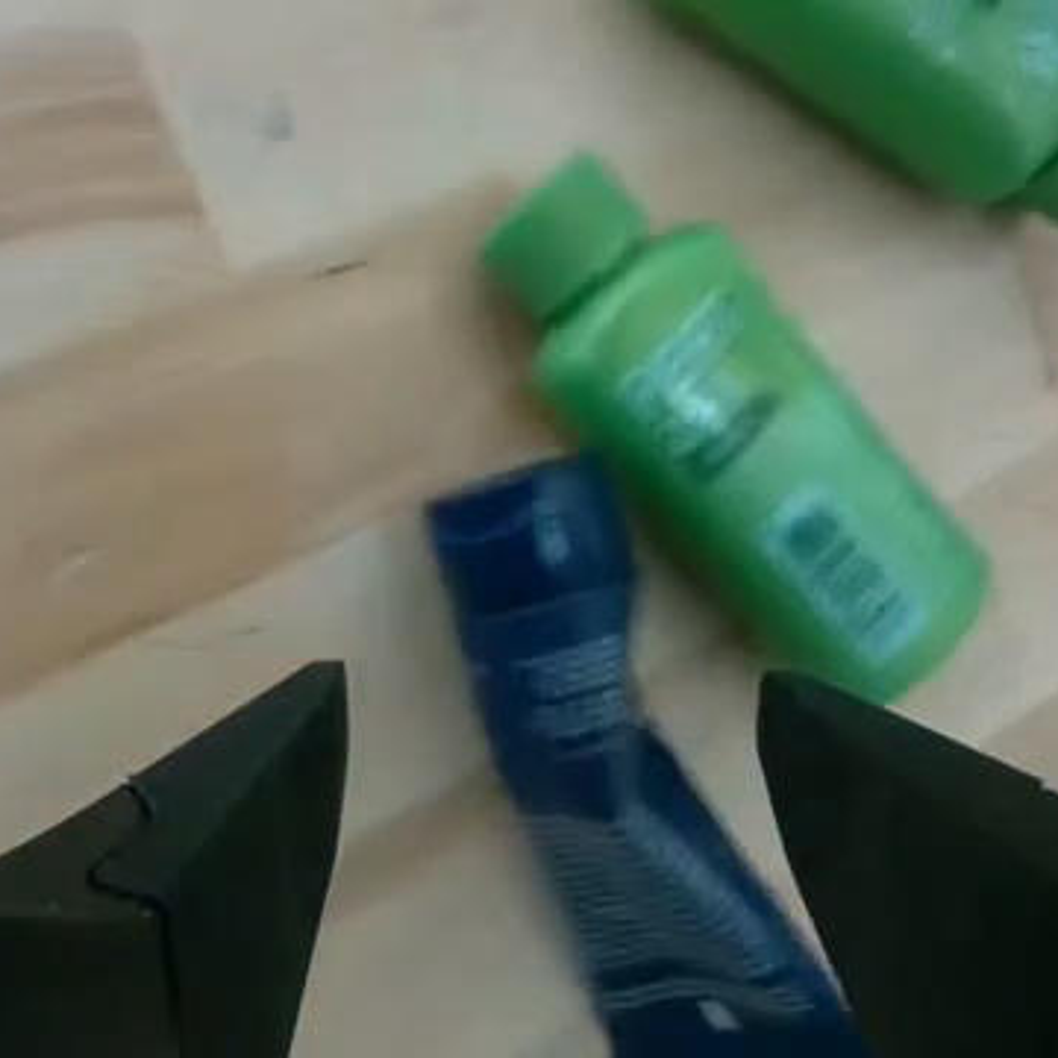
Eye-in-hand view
**How broad is the bottle at (686, 380)?
A. 1.5 centimeters
B. 3.3 centimeters**
B. 3.3 centimeters

**Report the longest visible dimension of the bottle at (686, 380).
A. 4.6 centimeters
B. 9.7 centimeters**
B. 9.7 centimeters

**The small dark blue tube at (706, 980) is how far from the camera?
A. 30.2 centimeters
B. 3.0 centimeters
C. 6.4 centimeters
D. 13.9 centimeters**
D. 13.9 centimeters

**distance from camera to the bottle at (686, 380)?
A. 65.6 centimeters
B. 30.2 centimeters
C. 13.9 centimeters**
C. 13.9 centimeters

